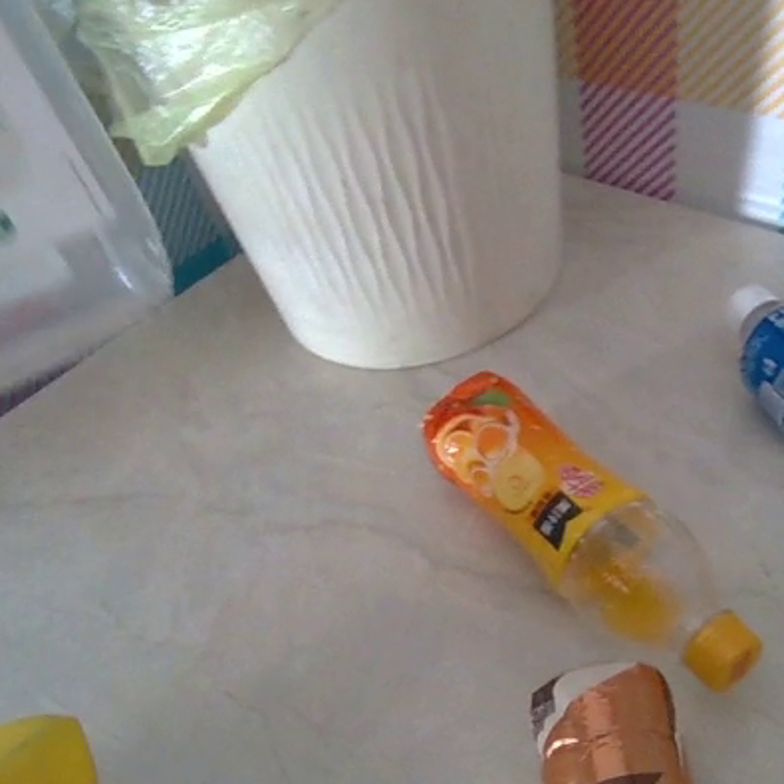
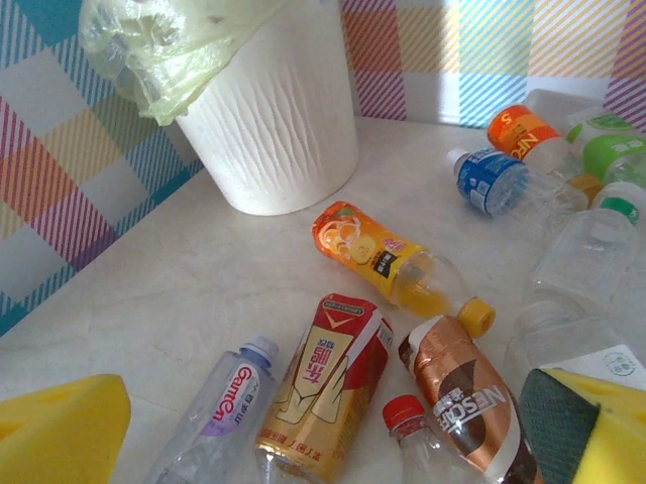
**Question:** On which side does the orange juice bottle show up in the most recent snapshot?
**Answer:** Right.

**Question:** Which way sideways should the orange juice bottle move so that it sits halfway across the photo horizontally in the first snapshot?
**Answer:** Left.

